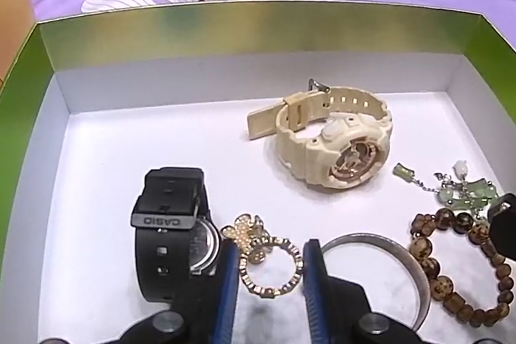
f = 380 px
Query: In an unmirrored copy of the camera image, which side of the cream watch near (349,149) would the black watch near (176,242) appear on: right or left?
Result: left
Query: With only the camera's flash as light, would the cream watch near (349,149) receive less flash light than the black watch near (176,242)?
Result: yes
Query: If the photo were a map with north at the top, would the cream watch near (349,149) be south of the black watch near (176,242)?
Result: no
